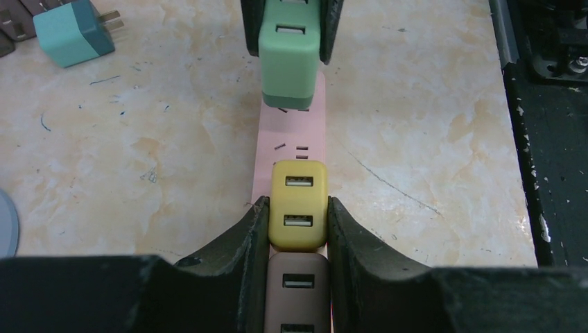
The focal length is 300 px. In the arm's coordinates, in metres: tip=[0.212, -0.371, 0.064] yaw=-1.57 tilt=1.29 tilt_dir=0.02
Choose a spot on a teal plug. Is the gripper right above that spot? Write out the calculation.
Teal plug: at (72, 28)
Where the gripper would land: (298, 205)
Error right in the picture ≈ -0.178 m
Error up in the picture ≈ 0.149 m
Picture right, in the arm's axes = (cos(yaw), sin(yaw)) = (cos(-1.57), sin(-1.57)) = (0.001, -1.000)
Picture up, in the arm's axes = (-sin(yaw), cos(yaw)) = (1.000, 0.001)
Move = error right × picture right + error up × picture up = -0.178 × (0.001, -1.000) + 0.149 × (1.000, 0.001) = (0.149, 0.178) m
Goal = tip + move = (0.212, -0.371) + (0.149, 0.178) = (0.361, -0.193) m
Length of the move = √(0.149² + 0.178²) = 0.232 m
Lined up (within 0.02 m)? 0.232 ≥ 0.02, so no
